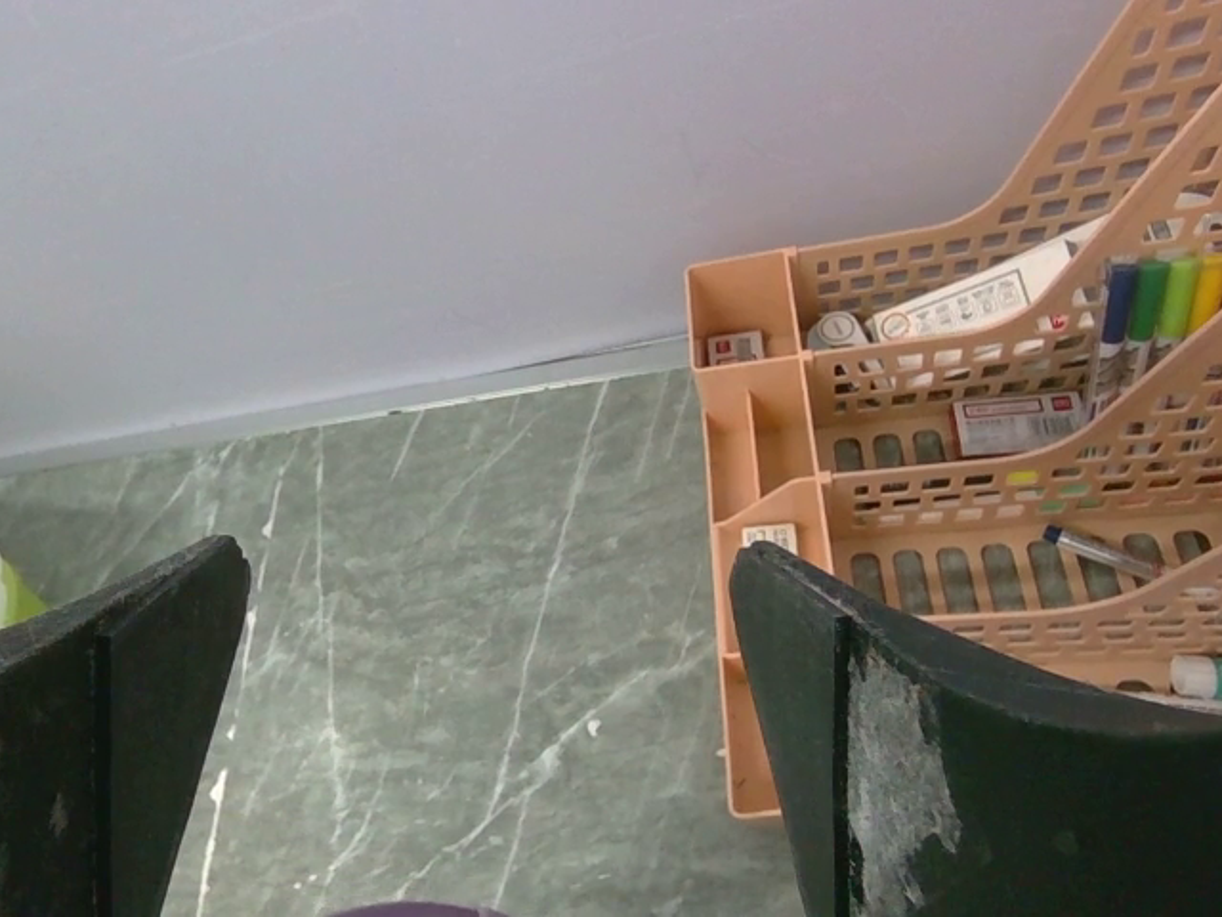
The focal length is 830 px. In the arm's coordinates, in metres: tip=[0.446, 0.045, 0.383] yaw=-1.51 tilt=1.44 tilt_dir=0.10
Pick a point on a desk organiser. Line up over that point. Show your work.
Desk organiser: at (1169, 151)
Where the gripper would land: (719, 838)
Offset right in the picture ≈ 0.236 m
Offset up in the picture ≈ 0.224 m
Picture right, in the arm's axes = (cos(yaw), sin(yaw)) = (cos(-1.51), sin(-1.51)) = (0.061, -0.998)
Picture up, in the arm's axes = (-sin(yaw), cos(yaw)) = (0.998, 0.061)
Move = offset right · picture right + offset up · picture up = 0.236 · (0.061, -0.998) + 0.224 · (0.998, 0.061) = (0.238, -0.222) m
Target = tip + move = (0.446, 0.045) + (0.238, -0.222) = (0.684, -0.177) m
Length of the move = √(0.238² + (-0.222)²) = 0.325 m
Lined up already (within 0.02 m)? 0.325 ≥ 0.02, so no
